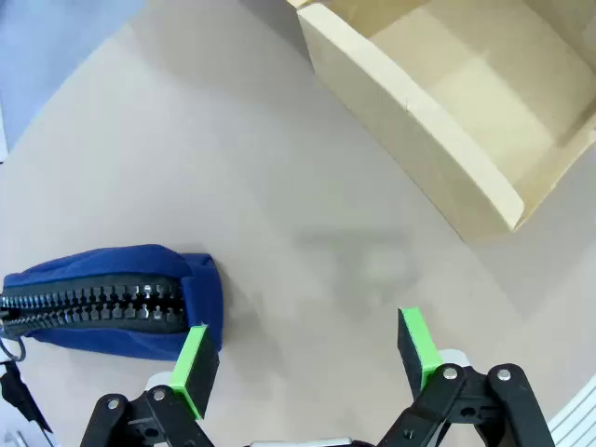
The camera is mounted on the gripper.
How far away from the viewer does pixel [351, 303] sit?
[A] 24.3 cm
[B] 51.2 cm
A
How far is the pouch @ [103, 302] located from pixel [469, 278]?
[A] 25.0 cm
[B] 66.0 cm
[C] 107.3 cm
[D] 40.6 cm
A
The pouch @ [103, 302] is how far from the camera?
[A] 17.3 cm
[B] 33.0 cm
A
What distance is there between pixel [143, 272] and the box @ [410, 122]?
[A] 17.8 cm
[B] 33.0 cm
A
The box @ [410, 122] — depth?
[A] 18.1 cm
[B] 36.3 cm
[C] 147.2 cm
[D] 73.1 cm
A
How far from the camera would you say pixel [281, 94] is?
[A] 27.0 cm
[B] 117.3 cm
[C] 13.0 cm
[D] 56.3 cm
A
